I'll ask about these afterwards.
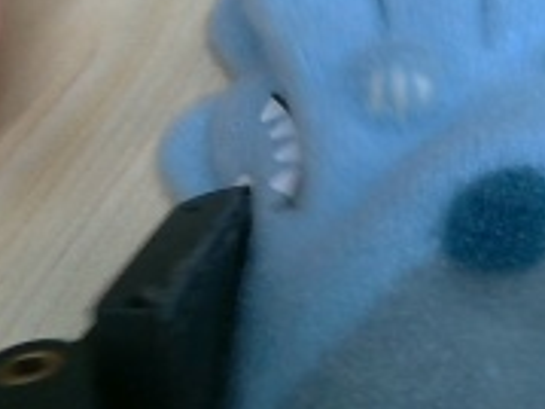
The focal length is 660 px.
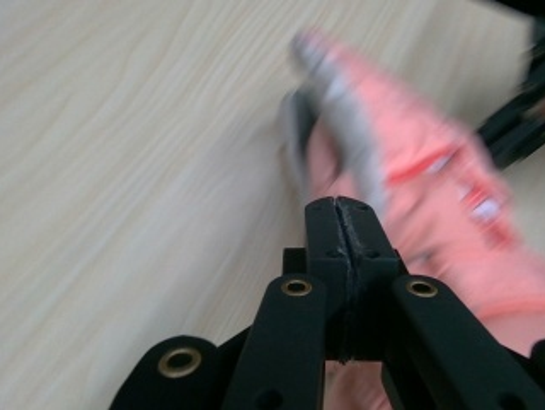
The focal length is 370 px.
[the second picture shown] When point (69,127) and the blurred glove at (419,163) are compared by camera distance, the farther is point (69,127).
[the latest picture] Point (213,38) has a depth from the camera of 11.7 in.
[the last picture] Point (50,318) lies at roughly 7.4 in from the camera.
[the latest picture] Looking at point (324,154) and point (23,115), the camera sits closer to point (324,154).
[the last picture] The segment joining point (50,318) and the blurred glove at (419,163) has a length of 7.7 in.
